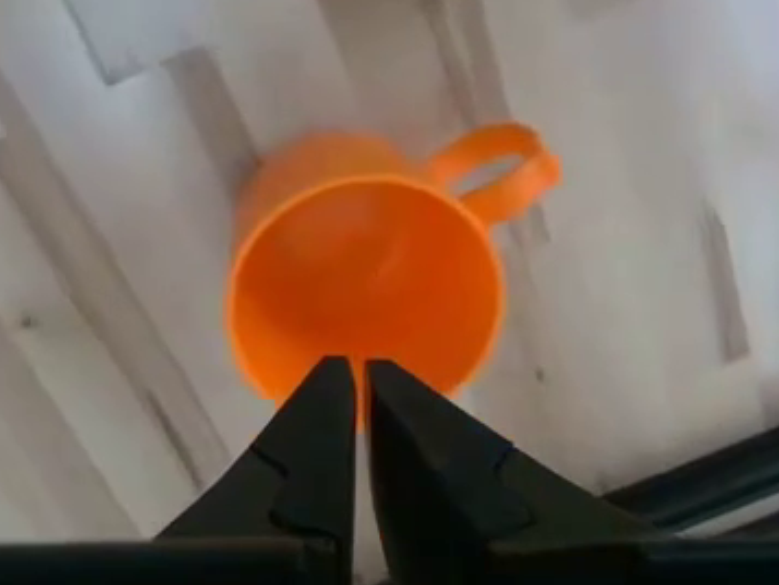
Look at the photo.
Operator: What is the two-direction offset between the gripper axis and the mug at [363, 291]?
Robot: To center the mug at [363, 291] on the tool axis, the gripper moves 1.3 centimetres right and 6.1 centimetres down.
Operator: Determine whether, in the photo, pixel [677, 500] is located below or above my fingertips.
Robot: In the photo, pixel [677, 500] is below the fingertips.
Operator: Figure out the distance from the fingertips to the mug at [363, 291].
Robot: The straight-line distance between the gripper tips and the mug at [363, 291] is 19.5 centimetres.
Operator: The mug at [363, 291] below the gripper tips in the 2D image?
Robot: No.
